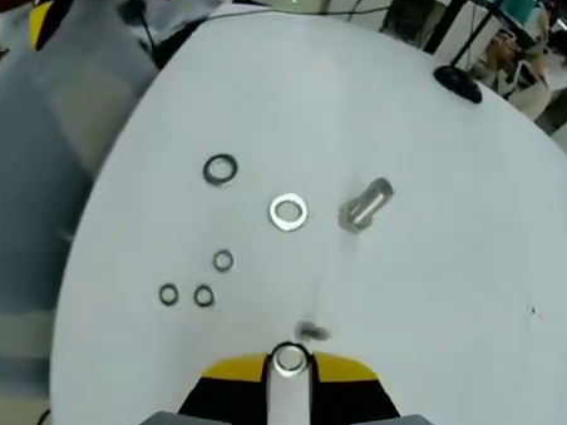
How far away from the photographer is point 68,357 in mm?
160

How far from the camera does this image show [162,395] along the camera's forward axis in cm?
16.5

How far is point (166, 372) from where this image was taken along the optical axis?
174 millimetres

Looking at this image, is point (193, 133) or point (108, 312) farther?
point (193, 133)

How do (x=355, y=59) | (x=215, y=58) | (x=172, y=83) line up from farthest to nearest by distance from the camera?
(x=355, y=59)
(x=215, y=58)
(x=172, y=83)

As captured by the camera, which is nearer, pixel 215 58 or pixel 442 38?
pixel 215 58

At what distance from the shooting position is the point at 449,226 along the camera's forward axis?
0.257 meters

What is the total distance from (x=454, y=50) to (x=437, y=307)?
6.762 ft

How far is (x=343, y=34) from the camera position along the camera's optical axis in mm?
382

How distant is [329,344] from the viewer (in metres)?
0.199

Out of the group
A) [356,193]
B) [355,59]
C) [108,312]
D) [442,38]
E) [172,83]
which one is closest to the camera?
[108,312]

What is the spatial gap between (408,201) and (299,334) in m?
0.175

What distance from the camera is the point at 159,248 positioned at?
0.699ft

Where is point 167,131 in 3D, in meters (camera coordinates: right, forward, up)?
(-0.125, 0.262, 0.091)

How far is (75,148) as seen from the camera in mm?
227

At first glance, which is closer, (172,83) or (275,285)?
(275,285)

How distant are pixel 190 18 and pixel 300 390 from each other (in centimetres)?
92.0

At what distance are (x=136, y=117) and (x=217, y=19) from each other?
10.12 inches

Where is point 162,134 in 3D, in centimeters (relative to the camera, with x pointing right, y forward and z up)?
(-13.0, 26.0, 8.7)

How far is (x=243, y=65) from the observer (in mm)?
315

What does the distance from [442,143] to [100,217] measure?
413 millimetres

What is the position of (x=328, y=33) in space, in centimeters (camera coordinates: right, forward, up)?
(7.5, 37.6, 30.8)

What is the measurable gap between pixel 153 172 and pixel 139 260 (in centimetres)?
8.8
